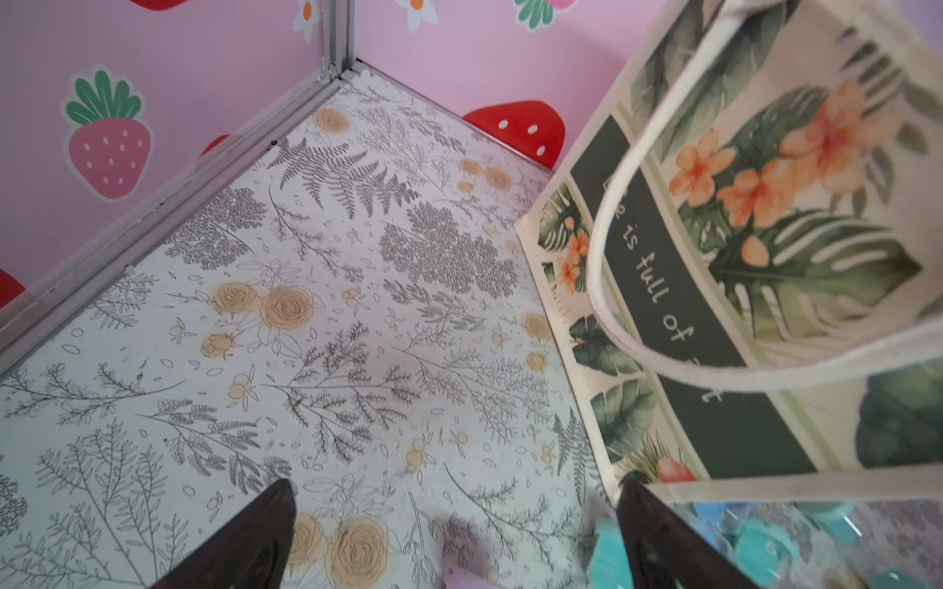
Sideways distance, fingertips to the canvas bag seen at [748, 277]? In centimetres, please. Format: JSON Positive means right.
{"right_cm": 17.0}
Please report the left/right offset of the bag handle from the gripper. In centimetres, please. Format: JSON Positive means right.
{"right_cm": 16.4}
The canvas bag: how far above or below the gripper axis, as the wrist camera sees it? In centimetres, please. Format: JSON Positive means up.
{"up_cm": 1.4}
